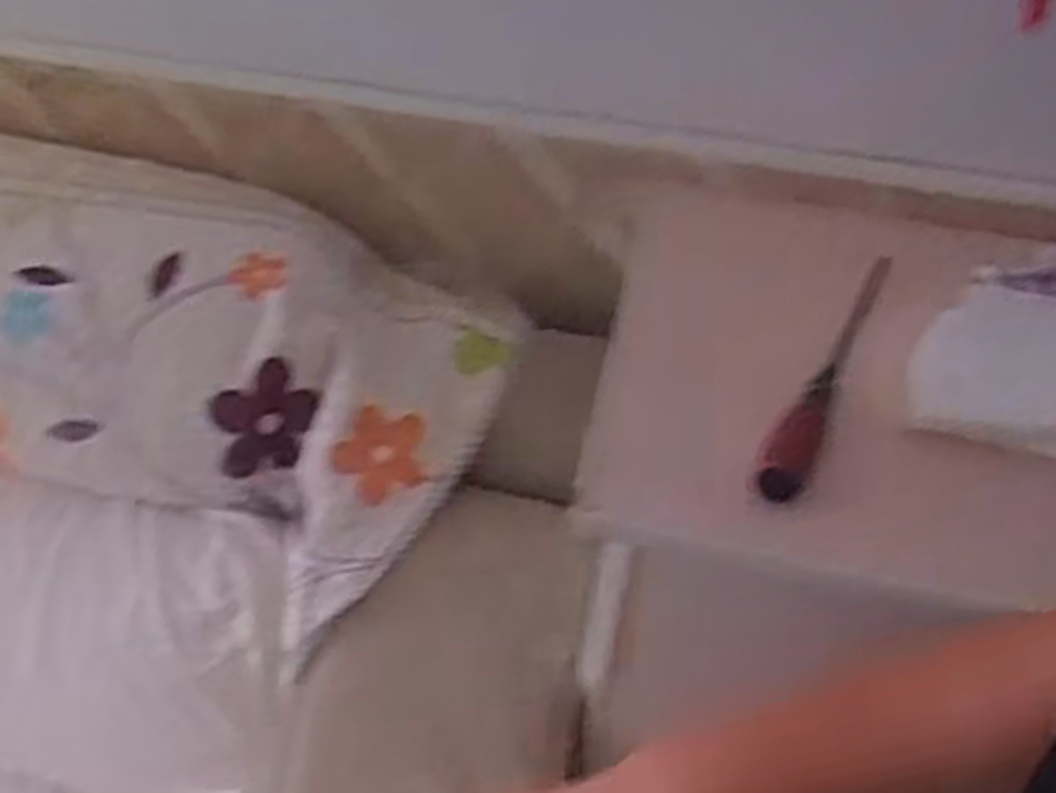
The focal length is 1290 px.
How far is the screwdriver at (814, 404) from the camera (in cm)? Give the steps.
Edge pixels: (877, 259), (783, 503)
Actual size across the view ≈ 16.8 cm
Size in the image = √((877 − 783)² + (503 − 259)²) = 261 px
Distance = focal length × actual size / size in the image = 1290 × 16.8 / 261 = 83.0 cm
